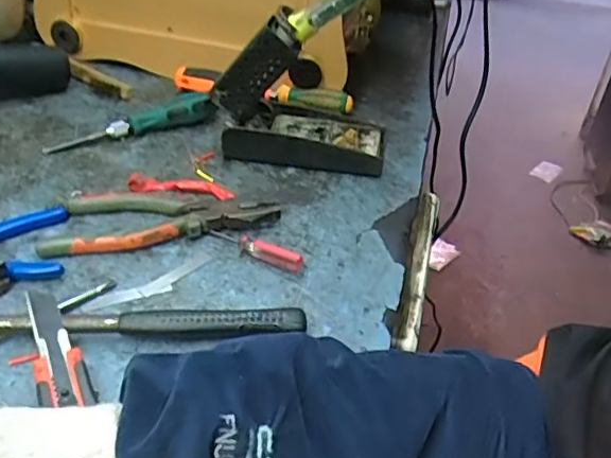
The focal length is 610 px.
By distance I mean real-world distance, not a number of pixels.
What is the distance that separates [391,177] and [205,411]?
391 millimetres

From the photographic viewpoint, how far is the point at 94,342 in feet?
1.366

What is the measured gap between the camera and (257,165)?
0.611 metres

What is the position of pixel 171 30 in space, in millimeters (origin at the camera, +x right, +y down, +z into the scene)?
(-161, -239, 728)

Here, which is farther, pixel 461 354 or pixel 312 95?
pixel 312 95

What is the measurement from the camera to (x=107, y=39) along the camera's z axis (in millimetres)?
752

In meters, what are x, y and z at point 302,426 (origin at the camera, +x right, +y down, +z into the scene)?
(-0.001, 0.093, 0.284)

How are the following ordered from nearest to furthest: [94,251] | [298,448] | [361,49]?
[298,448]
[94,251]
[361,49]

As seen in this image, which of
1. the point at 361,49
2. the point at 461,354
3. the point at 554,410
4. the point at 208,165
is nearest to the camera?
the point at 554,410

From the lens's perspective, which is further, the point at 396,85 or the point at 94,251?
the point at 396,85

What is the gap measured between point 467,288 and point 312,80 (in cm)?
112.8

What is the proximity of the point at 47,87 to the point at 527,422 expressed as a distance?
2.029 ft

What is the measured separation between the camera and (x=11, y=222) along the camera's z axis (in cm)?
50.1

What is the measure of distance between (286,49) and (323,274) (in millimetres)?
215

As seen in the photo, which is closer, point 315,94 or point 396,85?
point 315,94

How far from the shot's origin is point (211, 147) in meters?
0.629

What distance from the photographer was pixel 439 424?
0.989 ft

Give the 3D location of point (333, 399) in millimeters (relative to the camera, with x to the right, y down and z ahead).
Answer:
(14, 87, 308)

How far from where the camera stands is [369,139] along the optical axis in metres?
0.647

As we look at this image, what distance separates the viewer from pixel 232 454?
0.266 metres

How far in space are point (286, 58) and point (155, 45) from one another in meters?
0.254

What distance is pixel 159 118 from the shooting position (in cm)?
63.6

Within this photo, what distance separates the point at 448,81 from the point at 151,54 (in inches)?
45.01
